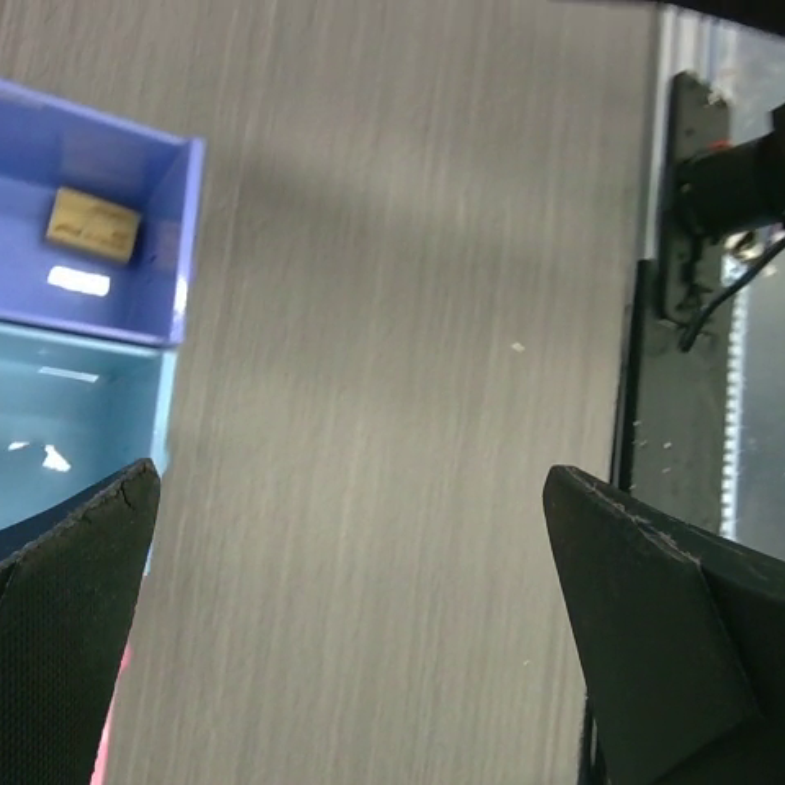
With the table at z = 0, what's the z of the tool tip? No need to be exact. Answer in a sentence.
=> The tool tip's height over the table is 6 in.
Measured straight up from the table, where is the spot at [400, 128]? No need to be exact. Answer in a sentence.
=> The spot at [400, 128] is 0 in above the table.
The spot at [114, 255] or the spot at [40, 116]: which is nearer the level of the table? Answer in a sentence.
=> Of the spot at [114, 255] and the spot at [40, 116], the spot at [114, 255] is lower.
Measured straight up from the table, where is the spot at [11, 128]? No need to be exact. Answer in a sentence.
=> Relative to the table, the height of the spot at [11, 128] is 2 in.
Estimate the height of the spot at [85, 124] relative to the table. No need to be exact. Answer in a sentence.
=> Relative to the table, the height of the spot at [85, 124] is 3 in.
